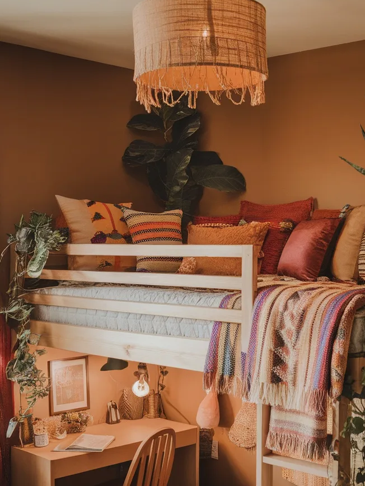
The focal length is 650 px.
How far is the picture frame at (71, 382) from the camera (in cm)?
418.4
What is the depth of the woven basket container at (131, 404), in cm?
453.5
